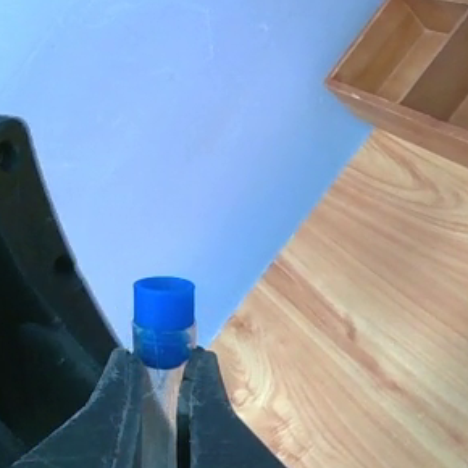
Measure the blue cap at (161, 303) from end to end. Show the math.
Actual span: about 1.2 cm
Opposite edges: (134, 303), (194, 303)
Span in the image = 194 - 134 = 60 px
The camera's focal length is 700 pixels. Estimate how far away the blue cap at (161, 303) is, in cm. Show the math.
Depth = focal length * actual span / span in the image = 700 * 1.2 / 60 = 14.0 cm
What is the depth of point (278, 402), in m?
0.495
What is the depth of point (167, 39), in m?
0.508
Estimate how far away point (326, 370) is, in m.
0.477
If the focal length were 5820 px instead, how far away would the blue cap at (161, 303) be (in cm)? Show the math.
Depth = focal length * actual span / span in the image = 5820 * 1.2 / 60 = 116.4 cm
